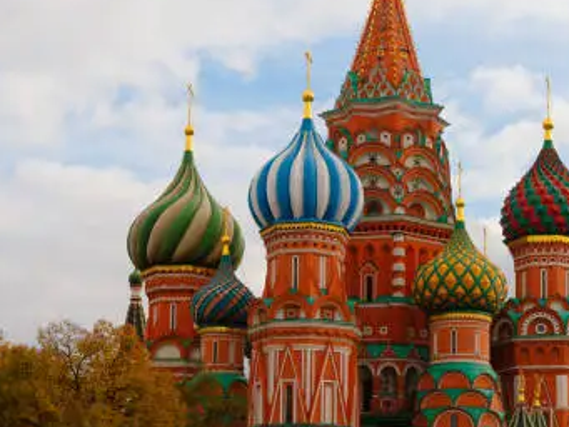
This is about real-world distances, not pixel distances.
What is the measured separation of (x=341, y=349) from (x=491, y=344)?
8.66 meters

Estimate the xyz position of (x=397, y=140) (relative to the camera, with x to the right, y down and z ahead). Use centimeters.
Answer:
(421, -269, 5500)

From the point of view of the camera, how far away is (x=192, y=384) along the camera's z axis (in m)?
50.8

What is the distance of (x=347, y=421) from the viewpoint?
47927mm

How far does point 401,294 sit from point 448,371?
4.24 meters

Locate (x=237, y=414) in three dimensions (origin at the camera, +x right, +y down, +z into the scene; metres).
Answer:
(-1.59, 6.83, 50.57)

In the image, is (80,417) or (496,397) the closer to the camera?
(80,417)

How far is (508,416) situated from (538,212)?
24.6 feet

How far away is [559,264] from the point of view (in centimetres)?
5442

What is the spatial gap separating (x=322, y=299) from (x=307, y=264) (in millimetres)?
1321

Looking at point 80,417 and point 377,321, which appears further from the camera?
point 377,321

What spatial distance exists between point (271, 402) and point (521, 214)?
1310 cm

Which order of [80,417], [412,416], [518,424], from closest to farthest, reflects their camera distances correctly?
[80,417]
[518,424]
[412,416]

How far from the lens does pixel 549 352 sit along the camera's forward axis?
53.3 metres

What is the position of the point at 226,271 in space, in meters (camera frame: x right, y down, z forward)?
(-2.15, 2.12, 54.75)

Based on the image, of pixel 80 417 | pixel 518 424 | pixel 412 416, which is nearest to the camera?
pixel 80 417

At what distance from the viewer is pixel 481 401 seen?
4940 centimetres

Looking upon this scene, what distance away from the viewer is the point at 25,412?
35258 mm

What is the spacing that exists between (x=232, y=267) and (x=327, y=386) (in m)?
10.4

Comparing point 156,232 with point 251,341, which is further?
point 156,232

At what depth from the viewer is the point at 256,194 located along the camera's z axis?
1953 inches

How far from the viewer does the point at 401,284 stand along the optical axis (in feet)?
175

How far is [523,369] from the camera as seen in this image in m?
53.2
